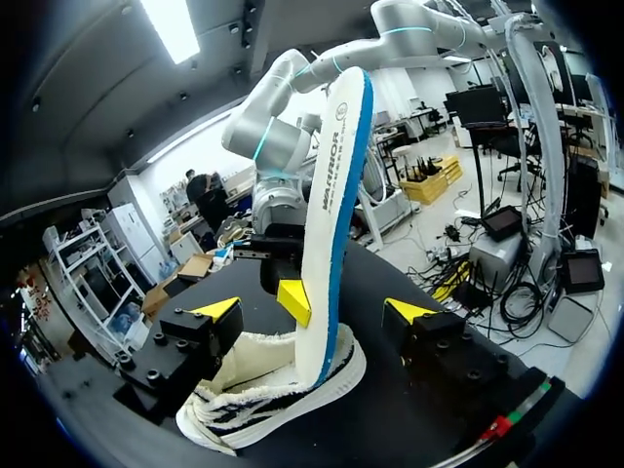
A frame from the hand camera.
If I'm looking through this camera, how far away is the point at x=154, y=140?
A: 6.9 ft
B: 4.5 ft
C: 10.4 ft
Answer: C
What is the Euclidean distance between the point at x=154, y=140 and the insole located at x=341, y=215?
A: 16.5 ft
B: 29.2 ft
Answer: A
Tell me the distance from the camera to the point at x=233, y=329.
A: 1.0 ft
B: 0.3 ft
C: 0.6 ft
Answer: B
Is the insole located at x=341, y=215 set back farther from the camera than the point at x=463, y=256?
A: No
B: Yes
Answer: A
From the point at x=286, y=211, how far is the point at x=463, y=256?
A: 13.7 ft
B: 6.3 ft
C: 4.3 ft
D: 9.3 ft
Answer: C
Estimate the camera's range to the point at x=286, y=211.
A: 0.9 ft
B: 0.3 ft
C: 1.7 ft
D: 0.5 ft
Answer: A
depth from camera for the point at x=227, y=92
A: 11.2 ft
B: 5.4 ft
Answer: A
